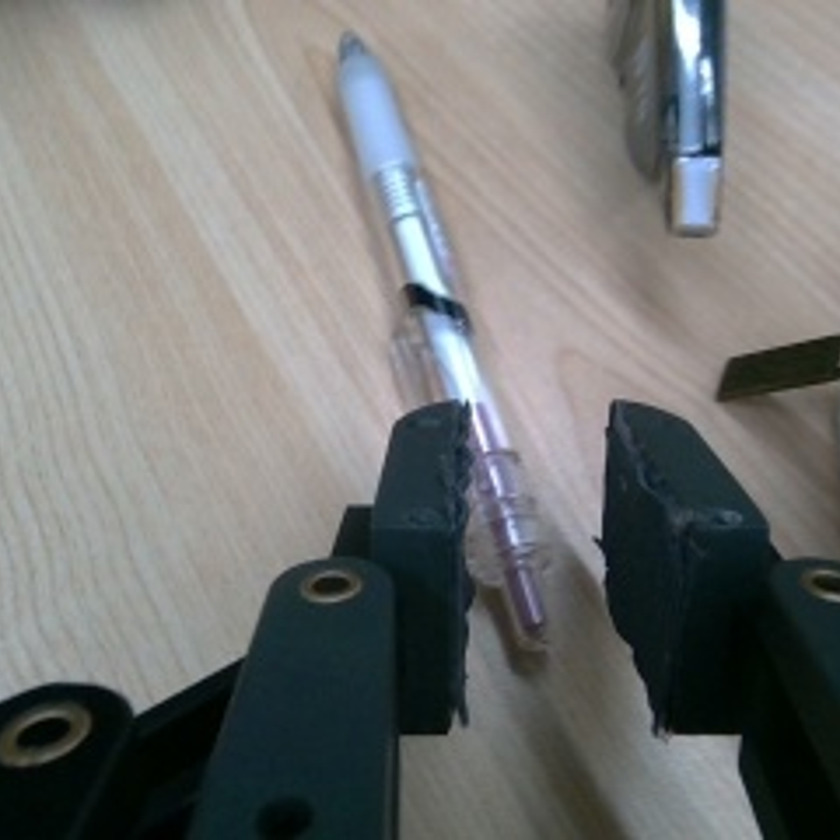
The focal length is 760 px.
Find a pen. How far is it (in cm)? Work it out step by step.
Pixel: (435, 369)
Opposite edges: (396, 357), (469, 332)
Size in pixels = √((469 − 396)² + (357 − 332)²) = 77 px
Physical size ≈ 1.4 cm
Distance from the camera = focal length × physical size ÷ size in pixels = 760 × 1.4 ÷ 77 = 13.8 cm
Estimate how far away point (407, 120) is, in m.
0.17
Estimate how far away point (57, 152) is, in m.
0.17
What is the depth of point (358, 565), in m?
0.07
